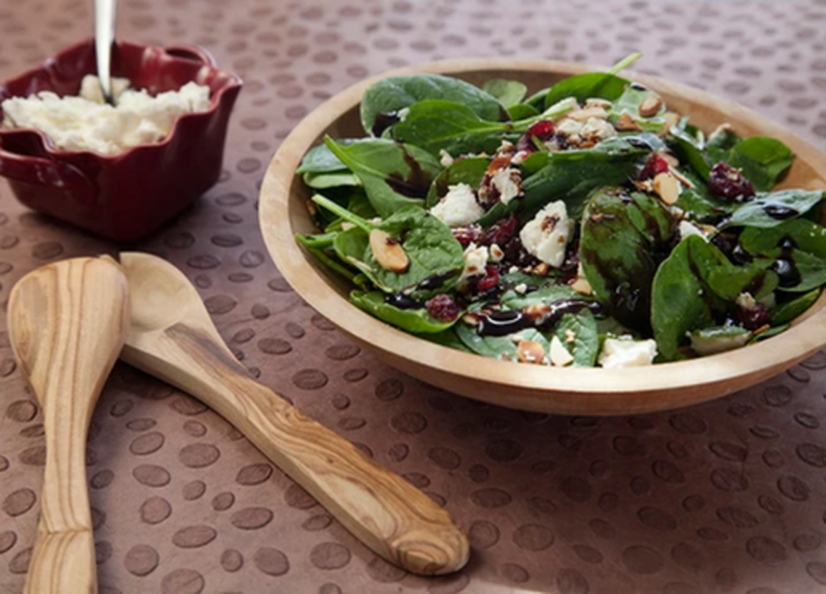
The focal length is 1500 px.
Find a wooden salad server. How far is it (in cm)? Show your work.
Position in the image: (279, 426)
Edges: (121, 264), (455, 570)
Span in pixels = sqrt((455 - 121)^2 + (570 - 264)^2) = 453 px
Actual span ≈ 18.9 cm
Distance from the camera = focal length * actual span / span in pixels = 1500 * 18.9 / 453 = 62.6 cm
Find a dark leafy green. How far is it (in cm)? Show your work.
Position in the image: (623, 250)
Edges: (622, 188), (625, 324)
Span in pixels = sqrt((625 - 622)^2 + (324 - 188)^2) = 136 px
Actual span ≈ 5.7 cm
Distance from the camera = focal length * actual span / span in pixels = 1500 * 5.7 / 136 = 62.9 cm
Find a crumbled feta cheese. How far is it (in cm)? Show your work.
Position in the image: (548, 235)
Edges: (542, 260), (558, 200)
Span in pixels = sqrt((558 - 542)^2 + (260 - 200)^2) = 62 px
Actual span ≈ 2.7 cm
Distance from the camera = focal length * actual span / span in pixels = 1500 * 2.7 / 62 = 65.3 cm
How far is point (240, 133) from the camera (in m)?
0.84
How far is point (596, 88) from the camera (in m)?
0.71
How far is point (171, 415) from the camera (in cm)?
66.0
